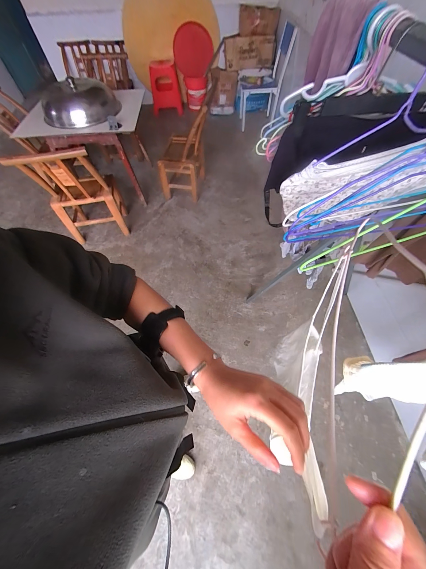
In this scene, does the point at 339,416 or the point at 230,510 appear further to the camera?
the point at 339,416

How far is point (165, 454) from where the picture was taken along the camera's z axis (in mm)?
220

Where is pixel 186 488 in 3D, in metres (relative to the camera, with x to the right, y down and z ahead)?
(-0.122, 0.927, 0.991)

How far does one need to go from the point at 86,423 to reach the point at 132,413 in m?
0.040

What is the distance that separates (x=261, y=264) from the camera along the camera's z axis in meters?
1.576

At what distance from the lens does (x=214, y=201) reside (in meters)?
1.833

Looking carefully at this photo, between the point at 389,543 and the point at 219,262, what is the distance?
1479 mm

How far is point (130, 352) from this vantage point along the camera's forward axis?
25.2 cm

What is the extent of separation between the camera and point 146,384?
0.239m

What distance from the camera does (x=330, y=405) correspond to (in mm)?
1105

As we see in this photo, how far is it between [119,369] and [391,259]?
2.772 ft

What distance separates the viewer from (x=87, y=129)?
1261mm

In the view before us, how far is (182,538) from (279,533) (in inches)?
15.75

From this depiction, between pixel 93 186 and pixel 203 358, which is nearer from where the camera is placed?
pixel 203 358

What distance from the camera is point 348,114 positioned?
44.5 centimetres

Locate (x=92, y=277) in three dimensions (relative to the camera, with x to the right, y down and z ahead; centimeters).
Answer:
(-15.3, -1.0, 27.8)

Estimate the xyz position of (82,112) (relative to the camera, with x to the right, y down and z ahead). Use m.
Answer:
(-0.743, -0.982, 1.246)

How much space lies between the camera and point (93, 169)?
122.4 cm

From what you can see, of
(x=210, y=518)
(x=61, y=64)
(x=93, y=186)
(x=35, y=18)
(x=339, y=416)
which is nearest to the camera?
(x=210, y=518)

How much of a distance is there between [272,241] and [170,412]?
1.549 m

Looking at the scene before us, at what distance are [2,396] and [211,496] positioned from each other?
117.6 cm

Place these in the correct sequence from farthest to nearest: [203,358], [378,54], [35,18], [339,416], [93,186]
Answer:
[35,18] → [93,186] → [339,416] → [378,54] → [203,358]

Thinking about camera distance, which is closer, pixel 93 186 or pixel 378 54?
pixel 378 54
